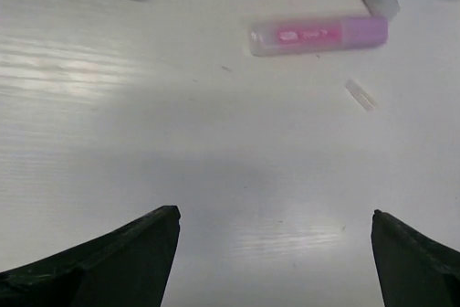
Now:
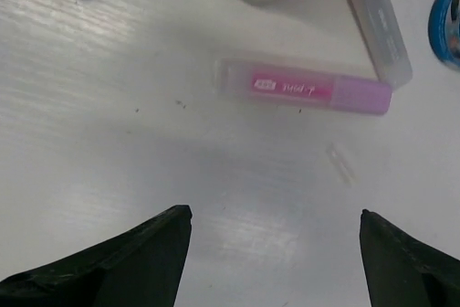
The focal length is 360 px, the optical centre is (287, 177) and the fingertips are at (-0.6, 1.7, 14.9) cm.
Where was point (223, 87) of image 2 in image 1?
[256, 45]
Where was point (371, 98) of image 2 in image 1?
[373, 30]
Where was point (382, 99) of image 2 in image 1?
[382, 29]
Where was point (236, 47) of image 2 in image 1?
[258, 12]
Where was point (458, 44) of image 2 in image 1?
out of view
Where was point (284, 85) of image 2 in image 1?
[303, 33]
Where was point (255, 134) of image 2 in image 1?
[287, 82]
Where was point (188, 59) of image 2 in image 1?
[224, 30]
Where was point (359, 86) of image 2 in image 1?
[361, 23]
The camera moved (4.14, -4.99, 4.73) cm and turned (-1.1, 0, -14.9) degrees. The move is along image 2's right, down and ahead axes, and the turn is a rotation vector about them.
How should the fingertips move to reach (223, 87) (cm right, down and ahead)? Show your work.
In image 1: (256, 45)
Lens distortion: small
Corrected for the turn = (256, 45) rotated by (1.1, 0, 14.9) degrees = (292, 34)
Disparity in x = 292 - 223 = 69 px
Pixels from centre = 292 - 287 = 5 px
Depth = (focal length · move right - pixels from centre · move ahead) / disparity = (360 · 4.14 - 5 · 4.73) / 69 = (1490.4 - 23.65) / 69 = 1466.75 / 69 = 21.3 cm
Right of the camera = (x - centre x) · depth / focal length = (223 - 287) · 21.3 / 360 = -3.8 cm
Down from the camera = (y - centre y) · depth / focal length = (87 - 177) · 21.3 / 360 = -5.3 cm
Offset = (right, down, depth) - fingertips = (-3.8, -5.3, 21.3) - (-0.6, 1.7, 14.9) = (-3.2, -7.0, 6.4) cm
Between the fingers? no
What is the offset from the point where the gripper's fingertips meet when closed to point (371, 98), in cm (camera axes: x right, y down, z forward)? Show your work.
In image 1: (373, 30)
Lens distortion: small
Corrected for the turn = (373, 30) rotated by (1.1, 0, 14.9) degrees = (410, 49)
Disparity in y = 49 - 98 = -49 px
Pixels from centre = 49 - 177 = -128 px
Depth = (focal length · move down - pixels from centre · move ahead) / disparity = (360 · (-4.99) - (-128) · 4.73) / (-49) = (-1796.4 - (-605.44)) / (-49) = -1190.96 / (-49) = 24.3 cm
Right of the camera = (x - centre x) · depth / focal length = (371 - 287) · 24.3 / 360 = 5.7 cm
Down from the camera = (y - centre y) · depth / focal length = (98 - 177) · 24.3 / 360 = -5.3 cm
Offset = (right, down, depth) - fingertips = (5.7, -5.3, 24.3) - (-0.6, 1.7, 14.9) = (6.3, -7.0, 9.4) cm
Between the fingers? no
